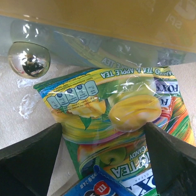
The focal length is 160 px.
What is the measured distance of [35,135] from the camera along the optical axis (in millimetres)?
112

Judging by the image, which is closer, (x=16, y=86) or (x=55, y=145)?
(x=55, y=145)

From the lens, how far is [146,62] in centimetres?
9.7

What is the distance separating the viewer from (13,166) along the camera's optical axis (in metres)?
0.074

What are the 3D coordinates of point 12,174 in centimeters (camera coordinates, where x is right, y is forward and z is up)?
(-3.8, 7.3, -3.4)

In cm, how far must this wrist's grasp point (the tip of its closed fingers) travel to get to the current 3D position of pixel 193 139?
9.2

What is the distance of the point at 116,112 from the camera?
12.8 centimetres

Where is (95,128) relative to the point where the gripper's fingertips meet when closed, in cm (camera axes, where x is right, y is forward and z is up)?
(-0.7, -1.6, 0.1)

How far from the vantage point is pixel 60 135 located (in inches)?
5.58

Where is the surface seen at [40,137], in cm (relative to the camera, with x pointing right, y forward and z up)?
(-3.7, 10.6, -2.6)

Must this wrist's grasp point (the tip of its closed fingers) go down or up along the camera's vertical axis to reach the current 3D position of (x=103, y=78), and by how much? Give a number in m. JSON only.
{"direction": "up", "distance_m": 0.042}

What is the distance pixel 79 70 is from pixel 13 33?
8.6 centimetres

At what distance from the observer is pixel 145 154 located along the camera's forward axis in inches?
5.54

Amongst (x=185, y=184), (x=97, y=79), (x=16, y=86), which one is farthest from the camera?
(x=16, y=86)

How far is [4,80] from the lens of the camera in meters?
0.148

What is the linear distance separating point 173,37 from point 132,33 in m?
0.017

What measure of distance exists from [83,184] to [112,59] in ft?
0.340

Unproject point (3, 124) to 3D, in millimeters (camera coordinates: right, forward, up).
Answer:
(-84, 147, -23)

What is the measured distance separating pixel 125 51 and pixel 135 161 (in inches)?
4.01

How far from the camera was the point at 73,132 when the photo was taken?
13.4 cm

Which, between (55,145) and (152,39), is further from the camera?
(55,145)

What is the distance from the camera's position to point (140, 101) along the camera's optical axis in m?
0.130

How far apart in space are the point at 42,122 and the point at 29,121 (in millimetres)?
11

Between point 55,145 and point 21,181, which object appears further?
point 55,145

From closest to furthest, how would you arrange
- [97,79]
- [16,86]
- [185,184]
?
[185,184]
[97,79]
[16,86]

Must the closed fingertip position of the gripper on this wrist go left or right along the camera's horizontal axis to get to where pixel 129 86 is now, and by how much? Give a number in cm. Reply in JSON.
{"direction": "right", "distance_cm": 2.1}

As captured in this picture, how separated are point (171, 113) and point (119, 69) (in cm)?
6.3
